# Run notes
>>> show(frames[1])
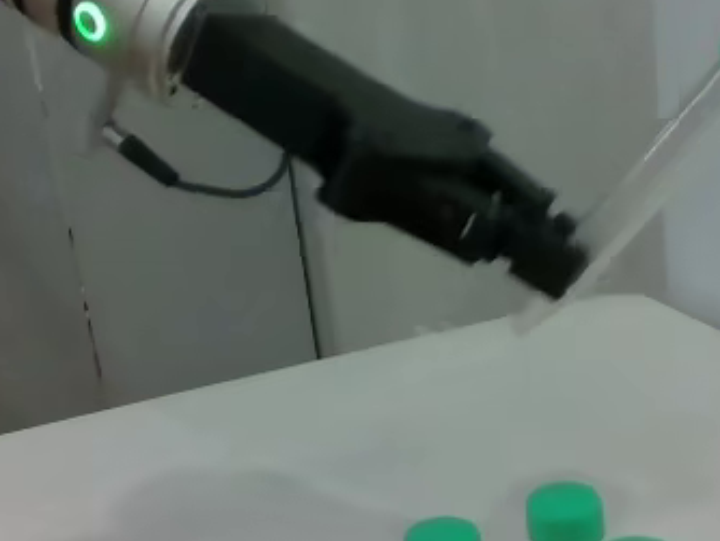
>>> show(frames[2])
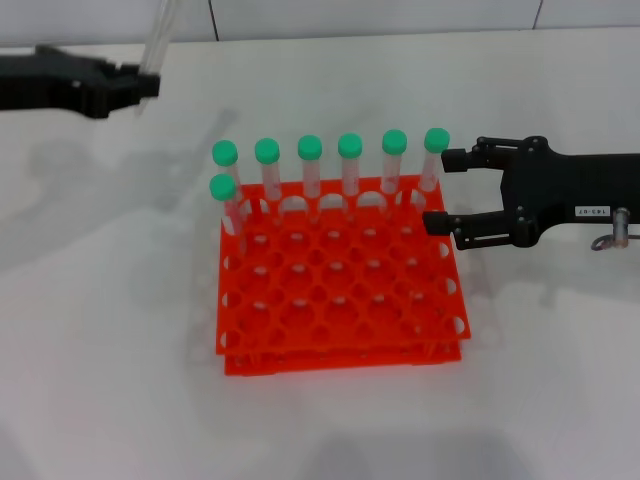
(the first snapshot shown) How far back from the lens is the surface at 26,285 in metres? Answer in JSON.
{"answer_m": 2.37}

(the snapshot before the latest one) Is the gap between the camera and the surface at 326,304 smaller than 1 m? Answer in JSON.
{"answer": false}

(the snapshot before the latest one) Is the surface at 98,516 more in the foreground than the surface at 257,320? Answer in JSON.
{"answer": true}

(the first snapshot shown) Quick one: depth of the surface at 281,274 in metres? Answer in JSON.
{"answer_m": 2.49}

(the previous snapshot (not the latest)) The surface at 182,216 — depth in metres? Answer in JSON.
{"answer_m": 2.40}

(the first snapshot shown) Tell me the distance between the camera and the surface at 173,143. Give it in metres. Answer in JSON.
{"answer_m": 2.35}

